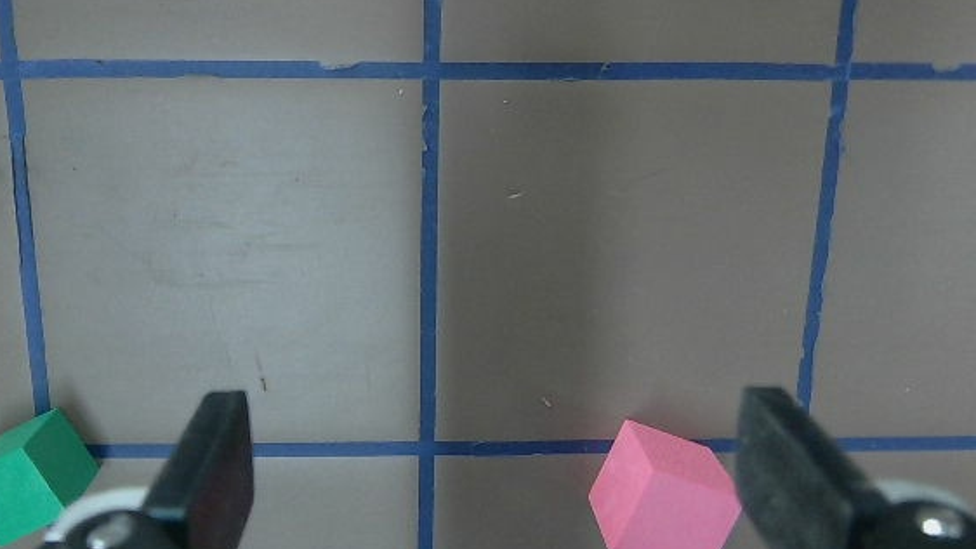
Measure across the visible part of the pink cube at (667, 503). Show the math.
True span ≈ 8.5 cm
Endpoints: (596, 478), (732, 527)
Span in the image = √((732 - 596)² + (527 - 478)²) = 145 px
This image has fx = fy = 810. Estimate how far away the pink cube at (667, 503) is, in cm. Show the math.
Distance from the camera = focal length × true span / span in the image = 810 × 8.5 / 145 = 47.5 cm
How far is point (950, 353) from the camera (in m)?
0.511
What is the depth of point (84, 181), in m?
0.476
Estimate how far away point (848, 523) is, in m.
0.107
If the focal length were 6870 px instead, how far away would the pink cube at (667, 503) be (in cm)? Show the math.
Distance from the camera = focal length × true span / span in the image = 6870 × 8.5 / 145 = 402.7 cm
